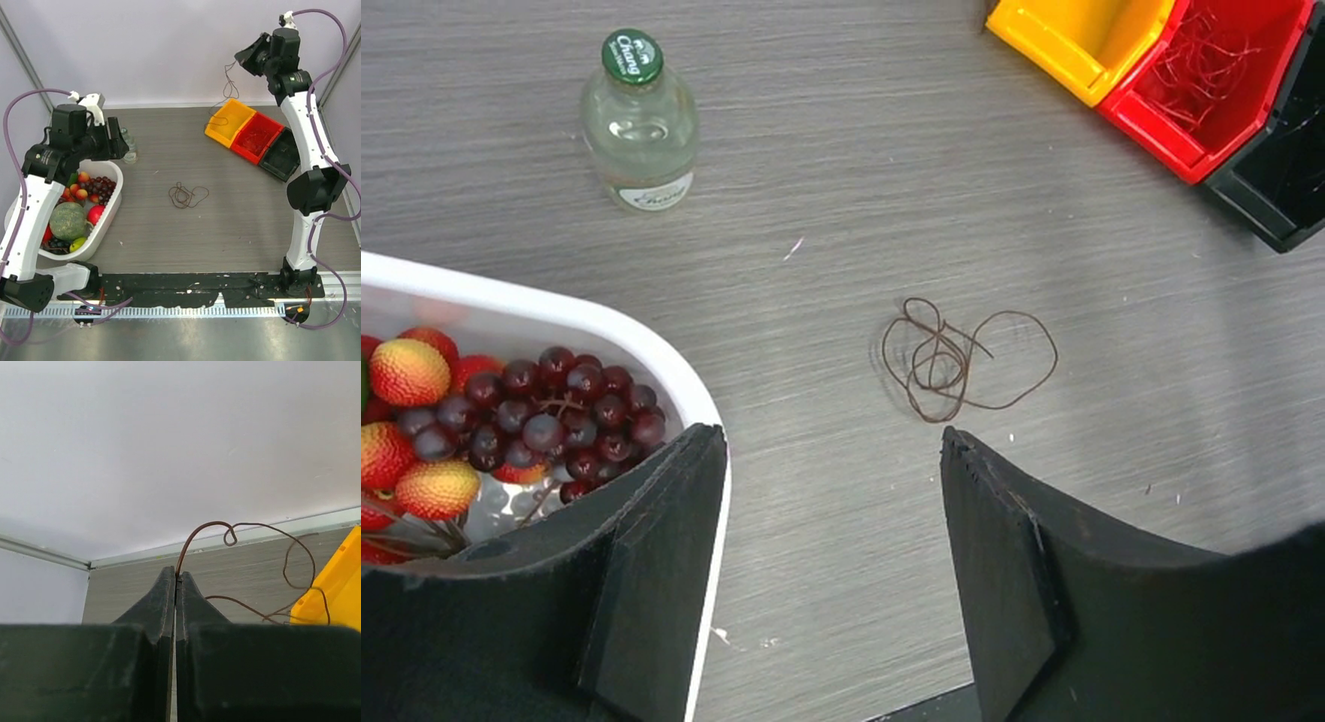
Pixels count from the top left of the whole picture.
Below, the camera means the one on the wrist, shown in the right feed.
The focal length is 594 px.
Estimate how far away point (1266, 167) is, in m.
0.556
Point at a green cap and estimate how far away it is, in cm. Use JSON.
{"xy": [632, 58], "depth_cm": 27.0}
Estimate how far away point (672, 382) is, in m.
0.291
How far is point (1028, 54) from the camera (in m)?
0.496
